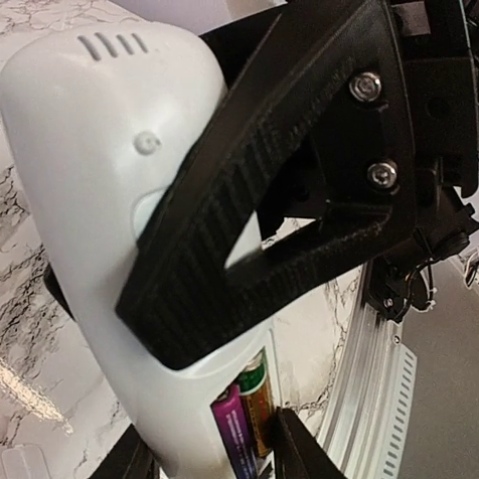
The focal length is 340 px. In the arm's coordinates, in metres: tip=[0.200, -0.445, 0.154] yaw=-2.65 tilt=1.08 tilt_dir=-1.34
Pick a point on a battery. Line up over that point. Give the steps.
Battery: at (227, 408)
Where the gripper would land: (216, 425)
Gap right in the picture ≈ -0.010 m (as if seen from straight overhead; perspective puts the point's pixel right of the landing spot)
Gap up in the picture ≈ 0.002 m
Picture right, in the arm's axes = (cos(yaw), sin(yaw)) = (cos(-2.65), sin(-2.65)) = (-0.882, -0.472)
Picture up, in the arm's axes = (-sin(yaw), cos(yaw)) = (0.472, -0.882)
Move = gap right × picture right + gap up × picture up = -0.010 × (-0.882, -0.472) + 0.002 × (0.472, -0.882) = (0.010, 0.003) m
Goal = tip + move = (0.200, -0.445) + (0.010, 0.003) = (0.210, -0.442) m
Distance to move = √(0.010² + 0.003²) = 0.010 m
Lined up before the move (within 0.02 m)? 0.010 < 0.02, so yes
